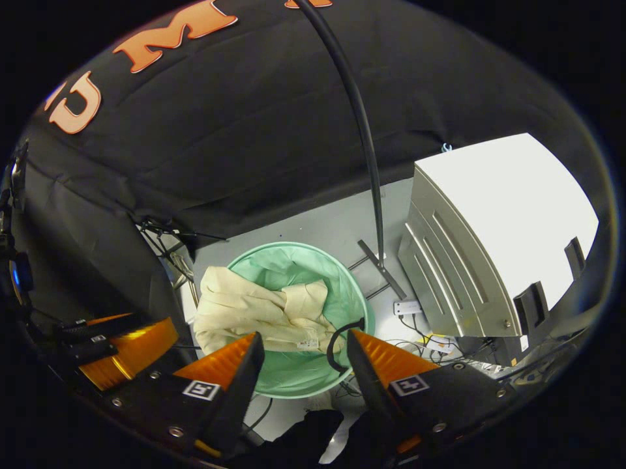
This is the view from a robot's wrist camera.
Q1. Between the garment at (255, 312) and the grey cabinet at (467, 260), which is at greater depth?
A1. the garment

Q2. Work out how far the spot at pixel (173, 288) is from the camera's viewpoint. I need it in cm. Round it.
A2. approximately 104 centimeters

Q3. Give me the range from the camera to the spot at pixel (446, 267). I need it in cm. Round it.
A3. approximately 41 centimeters

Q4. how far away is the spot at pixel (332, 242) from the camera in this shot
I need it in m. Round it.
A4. approximately 0.98 meters

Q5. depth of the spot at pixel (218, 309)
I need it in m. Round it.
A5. approximately 0.44 meters

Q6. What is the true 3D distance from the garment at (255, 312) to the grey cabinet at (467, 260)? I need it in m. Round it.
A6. approximately 0.49 meters

